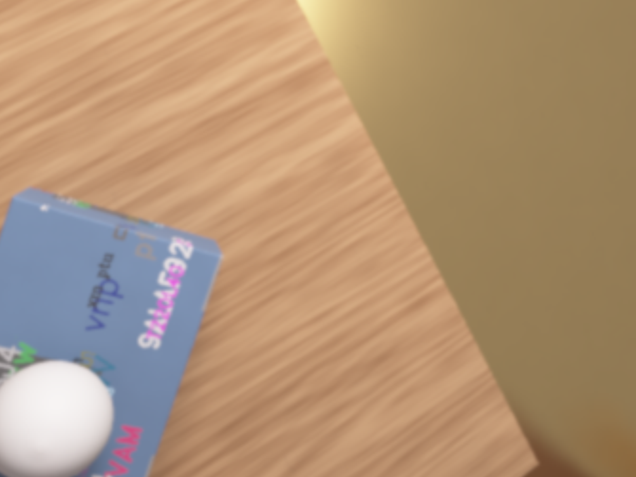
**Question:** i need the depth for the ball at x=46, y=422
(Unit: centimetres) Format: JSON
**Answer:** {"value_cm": 32.1}

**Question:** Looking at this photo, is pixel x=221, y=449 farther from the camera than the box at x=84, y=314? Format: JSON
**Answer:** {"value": true}

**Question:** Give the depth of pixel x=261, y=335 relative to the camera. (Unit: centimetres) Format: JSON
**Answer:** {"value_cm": 45.2}

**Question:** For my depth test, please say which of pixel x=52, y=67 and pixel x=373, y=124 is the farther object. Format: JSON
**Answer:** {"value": "pixel x=373, y=124"}

